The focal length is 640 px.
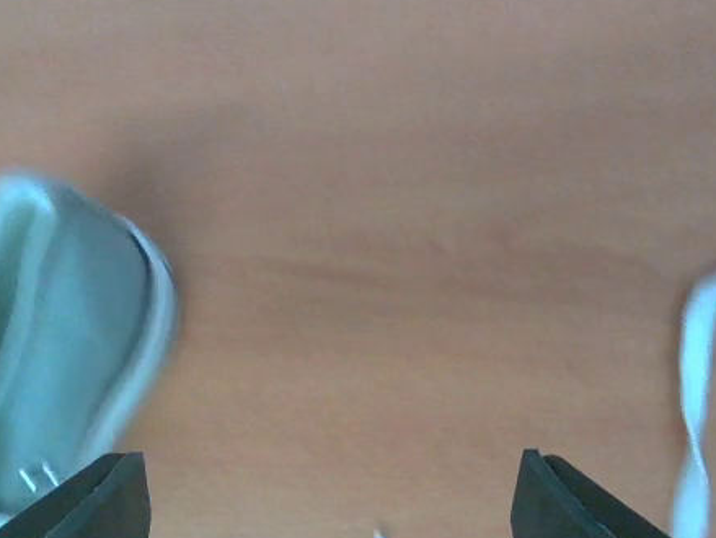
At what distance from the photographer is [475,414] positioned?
0.744 feet

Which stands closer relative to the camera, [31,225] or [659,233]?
[31,225]

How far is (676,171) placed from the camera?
9.69 inches

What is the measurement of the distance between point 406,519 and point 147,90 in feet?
0.63

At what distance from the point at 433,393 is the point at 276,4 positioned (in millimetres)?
171

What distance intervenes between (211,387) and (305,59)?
136 millimetres

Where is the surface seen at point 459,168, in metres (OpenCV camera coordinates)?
(0.038, -0.039, 0.248)

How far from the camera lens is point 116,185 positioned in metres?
0.25

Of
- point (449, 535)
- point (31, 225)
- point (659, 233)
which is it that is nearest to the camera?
point (31, 225)

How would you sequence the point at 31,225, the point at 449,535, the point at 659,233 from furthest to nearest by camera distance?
1. the point at 659,233
2. the point at 449,535
3. the point at 31,225

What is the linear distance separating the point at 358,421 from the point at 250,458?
40 millimetres

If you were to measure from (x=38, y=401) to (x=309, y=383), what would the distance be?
90 mm

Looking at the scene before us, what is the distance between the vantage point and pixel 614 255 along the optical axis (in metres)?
0.24

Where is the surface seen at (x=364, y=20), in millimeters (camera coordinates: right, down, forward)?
(3, -103, 263)

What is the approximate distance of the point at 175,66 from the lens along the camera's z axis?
259 mm

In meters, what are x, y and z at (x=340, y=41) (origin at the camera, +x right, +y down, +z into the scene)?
(-0.008, -0.093, 0.261)

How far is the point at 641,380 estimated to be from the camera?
9.01 inches

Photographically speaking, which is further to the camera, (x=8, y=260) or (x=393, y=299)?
(x=393, y=299)

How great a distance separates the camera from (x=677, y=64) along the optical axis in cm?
25.6

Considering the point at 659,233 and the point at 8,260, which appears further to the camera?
the point at 659,233

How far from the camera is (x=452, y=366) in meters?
0.23

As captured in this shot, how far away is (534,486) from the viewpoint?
0.09 meters

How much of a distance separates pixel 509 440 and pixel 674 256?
0.298 ft
